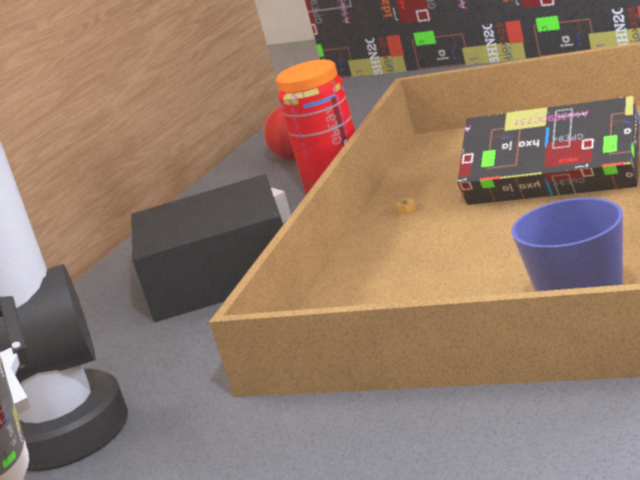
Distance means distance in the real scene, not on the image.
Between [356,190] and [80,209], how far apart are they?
38.5 centimetres

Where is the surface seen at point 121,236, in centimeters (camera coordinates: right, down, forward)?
(-25.6, -0.5, 165.2)

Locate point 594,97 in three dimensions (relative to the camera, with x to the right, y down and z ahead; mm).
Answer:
(322, -167, 1503)

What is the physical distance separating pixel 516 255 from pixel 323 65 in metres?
0.36

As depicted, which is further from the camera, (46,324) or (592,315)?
(46,324)

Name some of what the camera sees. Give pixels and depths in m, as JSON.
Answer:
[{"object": "box", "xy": [550, 151], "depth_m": 1.305}, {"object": "jar", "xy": [314, 116], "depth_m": 1.422}]

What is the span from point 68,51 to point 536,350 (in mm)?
816

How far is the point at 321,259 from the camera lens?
4.232 feet

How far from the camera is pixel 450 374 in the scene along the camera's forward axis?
1.03 m

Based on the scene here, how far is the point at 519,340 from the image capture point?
991 mm

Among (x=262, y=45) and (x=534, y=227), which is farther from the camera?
(x=262, y=45)

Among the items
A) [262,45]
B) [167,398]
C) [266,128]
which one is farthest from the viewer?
[262,45]

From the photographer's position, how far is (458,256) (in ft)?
4.08

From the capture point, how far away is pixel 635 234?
118.8cm

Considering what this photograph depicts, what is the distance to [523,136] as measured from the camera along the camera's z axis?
1332 mm

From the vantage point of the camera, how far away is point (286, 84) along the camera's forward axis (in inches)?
55.84

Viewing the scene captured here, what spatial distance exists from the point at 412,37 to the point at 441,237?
2.144 feet

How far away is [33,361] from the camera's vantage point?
3.442 ft
